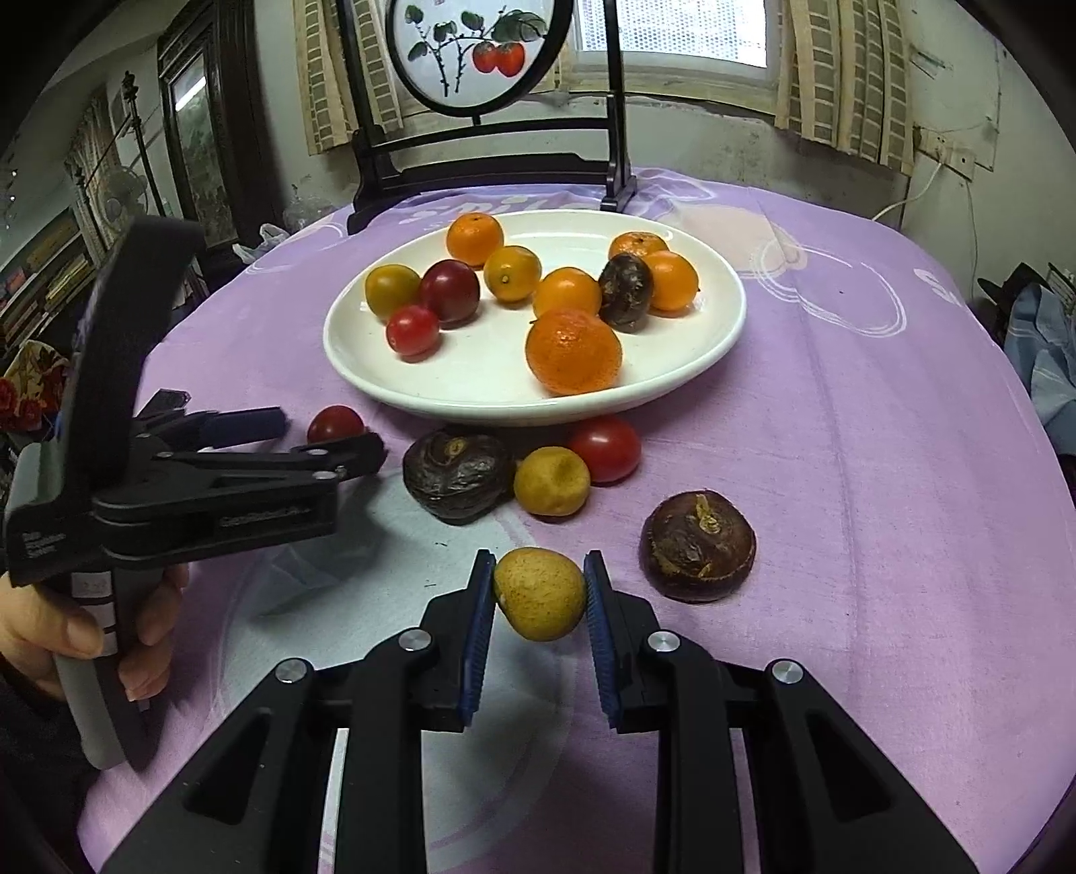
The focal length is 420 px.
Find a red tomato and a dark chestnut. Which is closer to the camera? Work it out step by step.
Red tomato: at (333, 423), depth ≈ 17.8 cm
Dark chestnut: at (460, 475), depth ≈ 15.3 cm
Comparison: 15.3 < 17.8
Answer: dark chestnut
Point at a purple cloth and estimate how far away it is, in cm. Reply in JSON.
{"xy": [875, 438], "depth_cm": 16.5}
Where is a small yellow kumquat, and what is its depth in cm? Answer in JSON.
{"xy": [541, 593], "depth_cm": 10.5}
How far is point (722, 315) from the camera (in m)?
0.204
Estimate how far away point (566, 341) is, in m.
0.170
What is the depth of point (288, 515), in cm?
11.2
